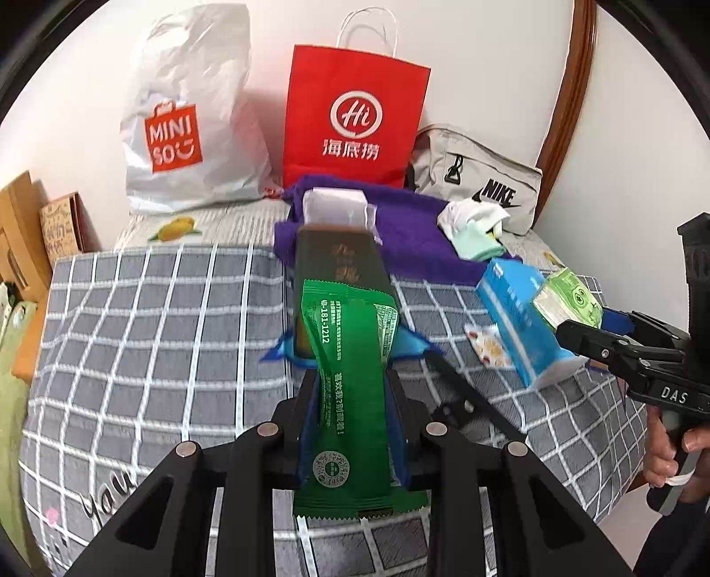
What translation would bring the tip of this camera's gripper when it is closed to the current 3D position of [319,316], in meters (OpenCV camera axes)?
(-0.016, -0.031, 0.008)

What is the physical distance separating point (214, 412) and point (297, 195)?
0.936 ft

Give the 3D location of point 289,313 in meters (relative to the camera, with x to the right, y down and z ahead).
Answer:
(-0.058, 0.005, 0.255)

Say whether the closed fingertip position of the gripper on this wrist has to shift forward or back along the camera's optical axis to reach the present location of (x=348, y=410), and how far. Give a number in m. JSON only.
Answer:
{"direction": "back", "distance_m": 0.020}

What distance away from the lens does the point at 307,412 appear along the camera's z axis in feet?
0.291

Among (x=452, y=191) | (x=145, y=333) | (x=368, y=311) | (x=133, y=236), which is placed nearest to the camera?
(x=368, y=311)

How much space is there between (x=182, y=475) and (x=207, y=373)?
16.1 cm

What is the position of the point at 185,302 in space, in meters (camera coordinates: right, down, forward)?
(-0.165, -0.006, 0.238)

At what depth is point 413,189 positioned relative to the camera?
531 mm

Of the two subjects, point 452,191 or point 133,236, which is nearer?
point 133,236

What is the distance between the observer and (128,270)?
23.7 cm

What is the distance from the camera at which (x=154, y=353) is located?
196mm

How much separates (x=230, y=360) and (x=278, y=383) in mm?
48

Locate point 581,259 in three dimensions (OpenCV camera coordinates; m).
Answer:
(0.649, -0.137, 0.550)

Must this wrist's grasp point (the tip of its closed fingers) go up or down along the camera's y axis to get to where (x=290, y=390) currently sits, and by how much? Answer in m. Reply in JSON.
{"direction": "down", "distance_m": 0.027}

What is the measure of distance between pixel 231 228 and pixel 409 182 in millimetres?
378

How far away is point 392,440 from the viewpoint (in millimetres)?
90

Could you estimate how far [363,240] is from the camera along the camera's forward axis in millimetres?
257

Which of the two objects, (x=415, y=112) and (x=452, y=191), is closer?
(x=415, y=112)

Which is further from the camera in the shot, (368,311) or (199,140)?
(199,140)

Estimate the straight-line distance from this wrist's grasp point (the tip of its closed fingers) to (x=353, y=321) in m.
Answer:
0.029

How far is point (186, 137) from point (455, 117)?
0.563 meters

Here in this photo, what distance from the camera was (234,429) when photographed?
0.171m

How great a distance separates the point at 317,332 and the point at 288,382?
0.088 m

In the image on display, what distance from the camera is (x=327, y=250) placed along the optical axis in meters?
0.235

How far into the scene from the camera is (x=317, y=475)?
0.094 metres

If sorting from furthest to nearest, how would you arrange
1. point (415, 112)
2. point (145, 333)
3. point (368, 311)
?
point (415, 112), point (145, 333), point (368, 311)
